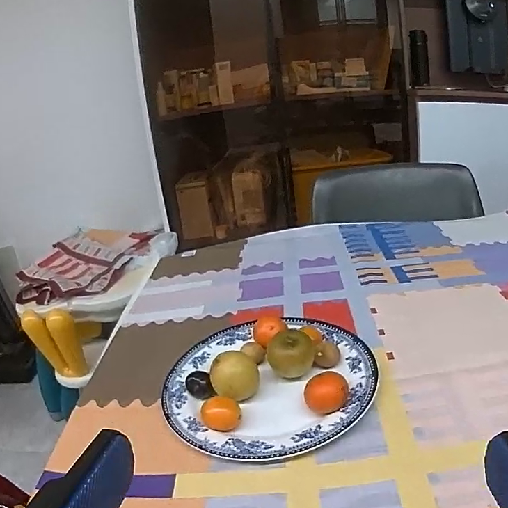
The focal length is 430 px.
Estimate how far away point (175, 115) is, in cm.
125.1
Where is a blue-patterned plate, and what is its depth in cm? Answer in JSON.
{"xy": [277, 428], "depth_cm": 37.5}
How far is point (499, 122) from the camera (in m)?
1.173
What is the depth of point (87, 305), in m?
1.211
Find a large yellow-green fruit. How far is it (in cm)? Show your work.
Position in the image: (234, 374)
Edges: (209, 376), (259, 376)
Size in the image = 259 - 209 = 50 px
Actual size ≈ 4.7 cm
Distance from the camera = focal length · actual size / size in the image = 430 · 4.7 / 50 = 40.4 cm
